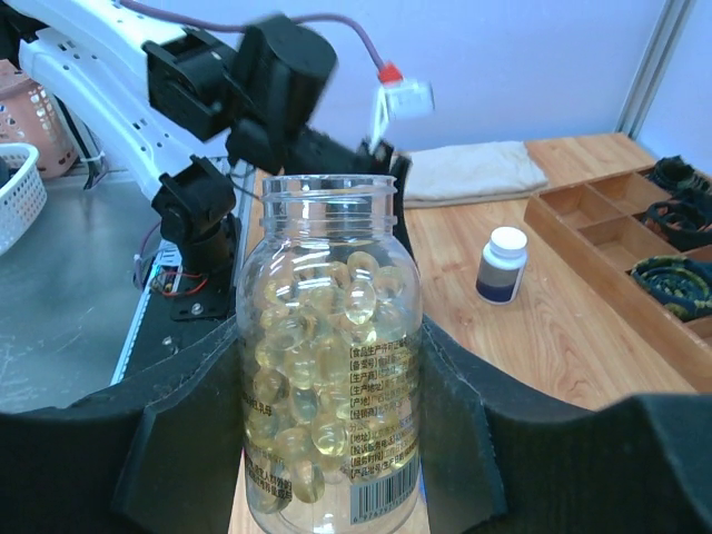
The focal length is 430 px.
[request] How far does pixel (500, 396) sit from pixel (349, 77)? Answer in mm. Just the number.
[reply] 749
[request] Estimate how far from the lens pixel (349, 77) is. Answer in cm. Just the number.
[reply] 74.0
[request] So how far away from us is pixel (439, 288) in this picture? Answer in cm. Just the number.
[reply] 55.3
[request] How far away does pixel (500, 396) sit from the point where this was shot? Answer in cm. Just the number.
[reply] 7.6
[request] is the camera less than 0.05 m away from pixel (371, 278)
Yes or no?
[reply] no
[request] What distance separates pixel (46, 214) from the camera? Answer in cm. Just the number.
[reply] 70.5
